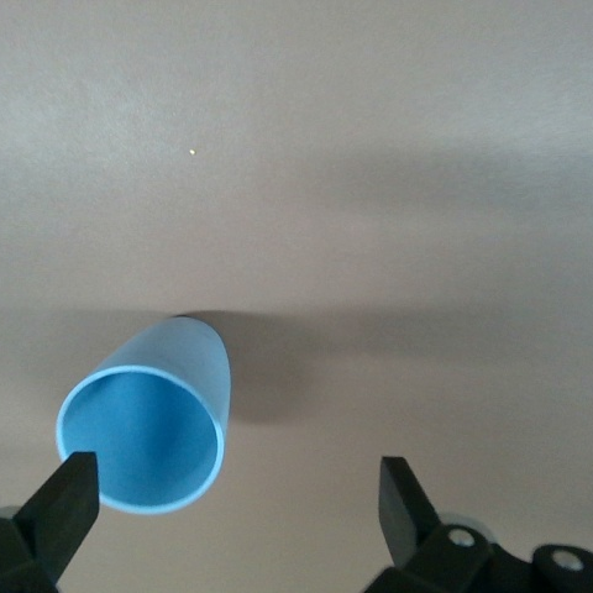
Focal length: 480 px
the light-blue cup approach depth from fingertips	13.5 cm
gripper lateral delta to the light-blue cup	6.4 cm left
